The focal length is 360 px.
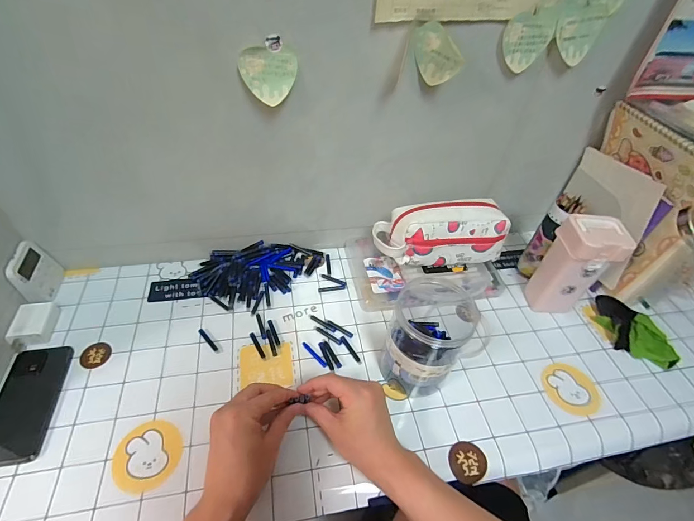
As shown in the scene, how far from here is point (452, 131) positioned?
588 millimetres

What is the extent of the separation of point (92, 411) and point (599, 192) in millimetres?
858

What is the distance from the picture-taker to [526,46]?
1.623 ft

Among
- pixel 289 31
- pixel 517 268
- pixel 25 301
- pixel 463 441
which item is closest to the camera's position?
pixel 289 31

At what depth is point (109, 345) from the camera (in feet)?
1.746

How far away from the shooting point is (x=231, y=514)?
0.344m

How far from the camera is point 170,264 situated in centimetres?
64.8

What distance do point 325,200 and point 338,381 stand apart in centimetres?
34.4

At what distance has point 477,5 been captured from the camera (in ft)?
1.466

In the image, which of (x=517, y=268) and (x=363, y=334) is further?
(x=517, y=268)

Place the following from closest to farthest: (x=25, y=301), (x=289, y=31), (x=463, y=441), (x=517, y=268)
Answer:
(x=289, y=31) → (x=463, y=441) → (x=25, y=301) → (x=517, y=268)

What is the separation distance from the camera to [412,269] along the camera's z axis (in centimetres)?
63.3

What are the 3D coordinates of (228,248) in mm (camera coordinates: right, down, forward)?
(-219, -23, 666)

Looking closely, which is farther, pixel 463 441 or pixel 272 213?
pixel 272 213

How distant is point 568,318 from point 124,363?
2.351ft

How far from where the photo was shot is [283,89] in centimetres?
46.1

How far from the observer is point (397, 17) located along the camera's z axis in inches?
17.02

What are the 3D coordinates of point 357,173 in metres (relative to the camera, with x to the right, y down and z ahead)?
(0.017, -0.151, 0.629)

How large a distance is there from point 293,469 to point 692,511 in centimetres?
141.1

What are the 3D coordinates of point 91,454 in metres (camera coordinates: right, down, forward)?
(-0.307, 0.233, 0.433)

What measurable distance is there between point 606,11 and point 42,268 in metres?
0.905

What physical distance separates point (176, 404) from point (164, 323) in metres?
0.139
